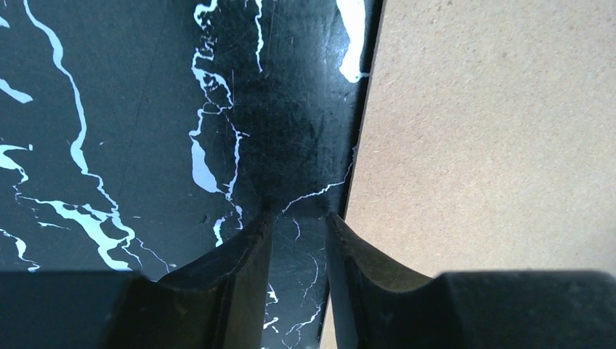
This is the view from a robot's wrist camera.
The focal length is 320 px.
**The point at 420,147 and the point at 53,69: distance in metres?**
0.132 m

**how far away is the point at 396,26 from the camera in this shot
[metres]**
0.100 m

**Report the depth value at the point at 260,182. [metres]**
0.135 m

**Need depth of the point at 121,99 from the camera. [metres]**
0.104 m

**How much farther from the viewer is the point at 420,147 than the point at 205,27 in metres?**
0.037 m

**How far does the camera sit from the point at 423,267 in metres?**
0.188 m

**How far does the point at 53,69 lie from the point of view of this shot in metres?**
0.095 m

